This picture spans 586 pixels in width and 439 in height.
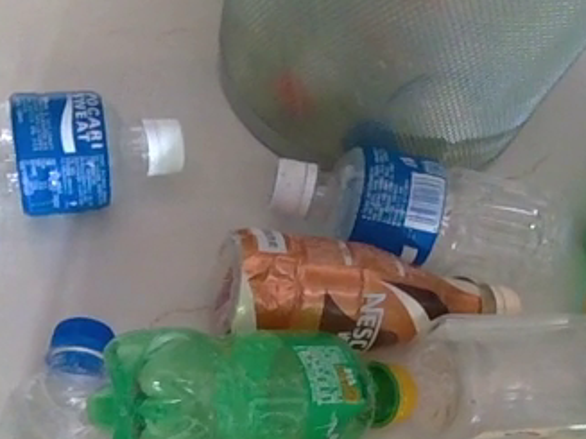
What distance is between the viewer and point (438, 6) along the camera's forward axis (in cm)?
33.4

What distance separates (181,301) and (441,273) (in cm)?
14.1

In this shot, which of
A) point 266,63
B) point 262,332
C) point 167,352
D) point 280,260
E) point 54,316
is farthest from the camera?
point 266,63

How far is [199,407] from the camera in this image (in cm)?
25.2

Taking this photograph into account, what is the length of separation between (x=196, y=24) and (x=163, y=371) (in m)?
0.325

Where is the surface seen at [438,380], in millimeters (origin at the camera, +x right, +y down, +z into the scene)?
(68, 76, 333)

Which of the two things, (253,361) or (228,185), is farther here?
(228,185)

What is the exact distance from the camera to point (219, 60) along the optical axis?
1.615 feet

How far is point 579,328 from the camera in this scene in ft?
1.167

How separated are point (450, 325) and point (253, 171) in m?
0.163

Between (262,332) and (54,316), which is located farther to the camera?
(54,316)

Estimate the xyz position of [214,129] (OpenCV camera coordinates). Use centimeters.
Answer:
(-5.1, -5.7, 45.4)

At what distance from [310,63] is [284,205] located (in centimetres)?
7.7

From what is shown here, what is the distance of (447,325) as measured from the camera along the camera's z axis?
34.1cm

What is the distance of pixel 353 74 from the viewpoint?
1.241 feet

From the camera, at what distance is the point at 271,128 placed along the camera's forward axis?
1.441 ft

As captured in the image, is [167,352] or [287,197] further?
[287,197]

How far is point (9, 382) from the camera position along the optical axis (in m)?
0.328

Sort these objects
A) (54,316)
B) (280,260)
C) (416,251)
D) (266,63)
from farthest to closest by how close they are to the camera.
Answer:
(266,63), (416,251), (54,316), (280,260)

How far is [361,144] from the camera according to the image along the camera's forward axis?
0.414m

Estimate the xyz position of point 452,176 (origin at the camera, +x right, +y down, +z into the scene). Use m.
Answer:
(0.086, -0.023, 0.392)

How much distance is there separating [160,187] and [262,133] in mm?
76

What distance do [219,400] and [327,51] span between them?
200mm
